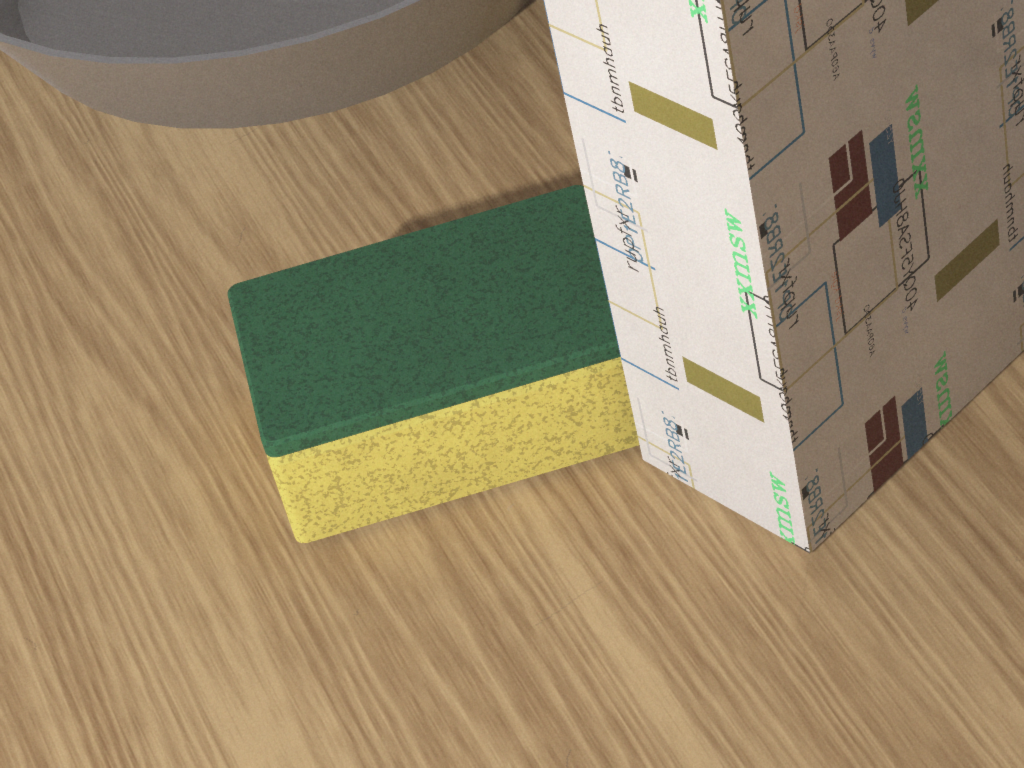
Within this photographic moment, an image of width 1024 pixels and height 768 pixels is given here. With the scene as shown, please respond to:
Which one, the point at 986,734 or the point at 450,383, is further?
the point at 450,383

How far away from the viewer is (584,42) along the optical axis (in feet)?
2.076

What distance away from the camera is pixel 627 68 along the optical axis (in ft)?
2.056

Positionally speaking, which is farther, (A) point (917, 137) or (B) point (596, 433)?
(B) point (596, 433)

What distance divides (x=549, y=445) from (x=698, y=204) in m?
0.113

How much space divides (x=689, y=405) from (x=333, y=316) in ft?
0.336

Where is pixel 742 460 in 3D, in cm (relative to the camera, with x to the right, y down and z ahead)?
(5.7, 1.9, 69.9)

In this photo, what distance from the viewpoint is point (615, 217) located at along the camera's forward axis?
2.200ft

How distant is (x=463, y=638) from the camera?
70.6cm

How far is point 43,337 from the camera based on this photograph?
81.8cm

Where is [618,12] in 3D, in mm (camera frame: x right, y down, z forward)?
(23, -81, 615)

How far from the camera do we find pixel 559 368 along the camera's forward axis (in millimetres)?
716

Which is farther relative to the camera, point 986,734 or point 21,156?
point 21,156

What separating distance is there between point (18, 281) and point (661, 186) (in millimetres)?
265

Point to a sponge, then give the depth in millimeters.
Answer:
(434, 364), 721 millimeters

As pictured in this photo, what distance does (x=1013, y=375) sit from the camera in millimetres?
736

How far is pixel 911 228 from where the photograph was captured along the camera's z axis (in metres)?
0.676

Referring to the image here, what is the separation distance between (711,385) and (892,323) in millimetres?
47
